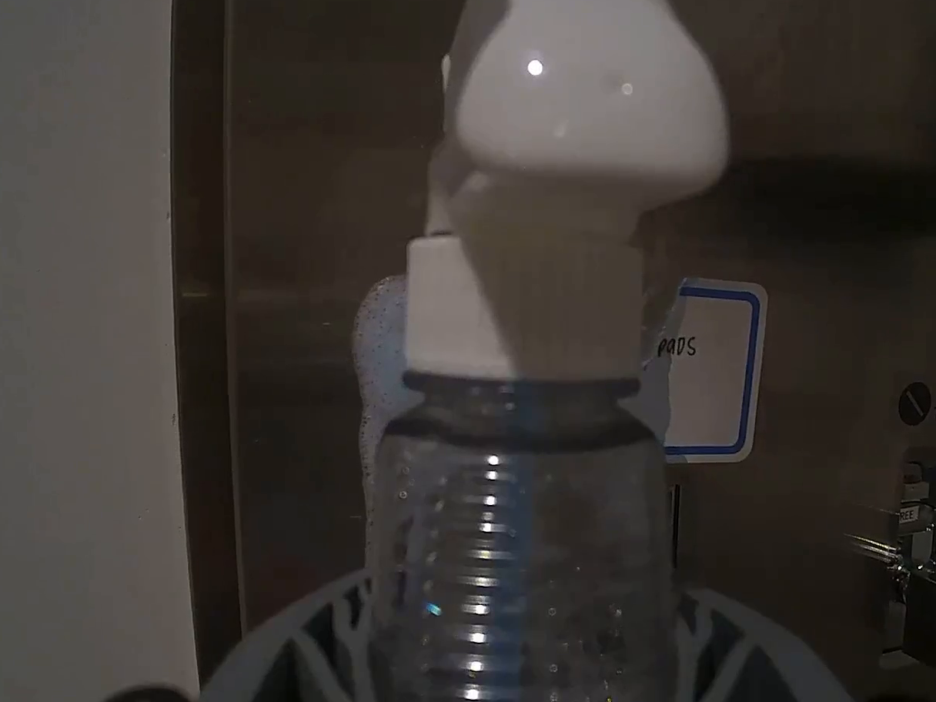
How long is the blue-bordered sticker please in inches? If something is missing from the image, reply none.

2.3 inches

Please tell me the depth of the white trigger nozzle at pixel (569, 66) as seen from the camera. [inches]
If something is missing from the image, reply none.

3.2 inches

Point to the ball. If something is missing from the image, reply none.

none

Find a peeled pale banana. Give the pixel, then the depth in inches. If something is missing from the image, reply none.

none

